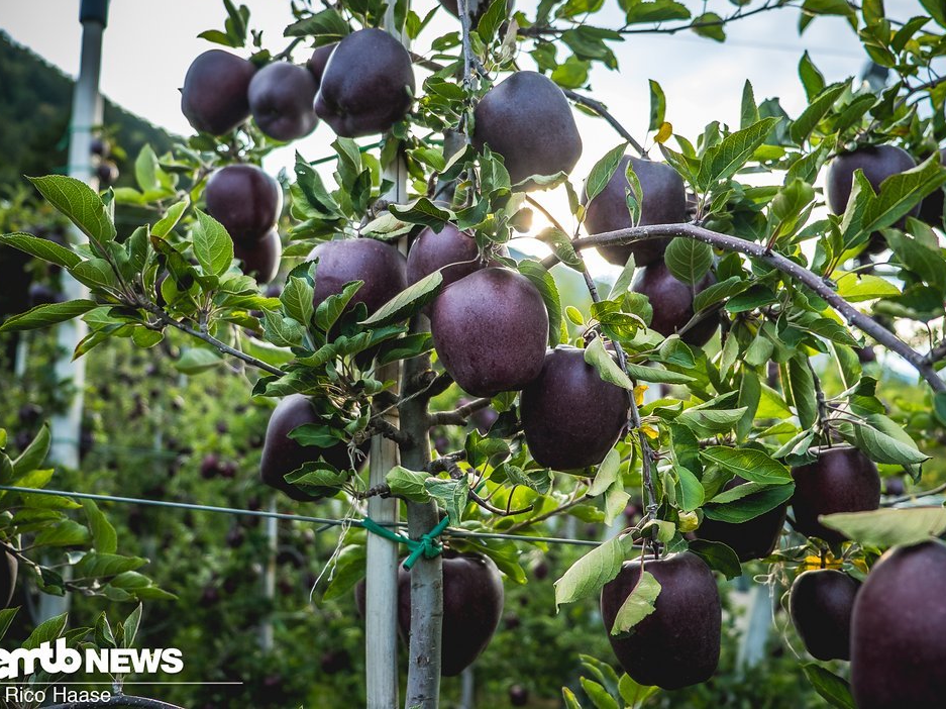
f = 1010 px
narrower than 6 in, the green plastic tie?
Yes.
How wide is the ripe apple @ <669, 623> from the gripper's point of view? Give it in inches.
About 3 in across.
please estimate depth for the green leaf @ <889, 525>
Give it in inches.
It's roughly 19 in from the lens.
